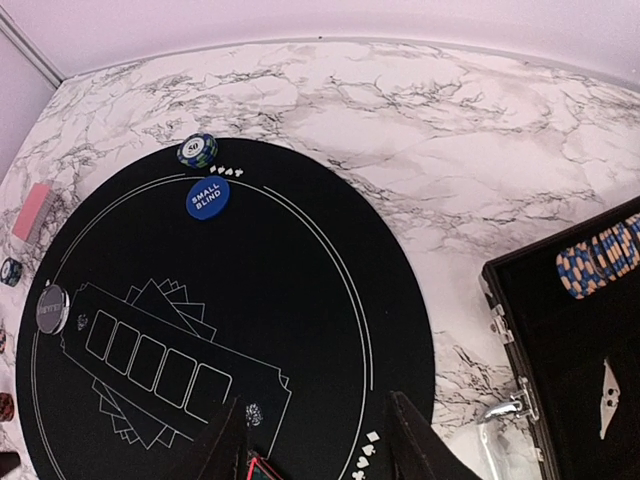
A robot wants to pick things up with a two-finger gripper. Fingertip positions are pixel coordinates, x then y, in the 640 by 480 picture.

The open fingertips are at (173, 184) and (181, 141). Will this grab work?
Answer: No

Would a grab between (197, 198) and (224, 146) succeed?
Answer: No

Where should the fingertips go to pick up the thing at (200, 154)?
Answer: [[179, 173], [224, 136]]

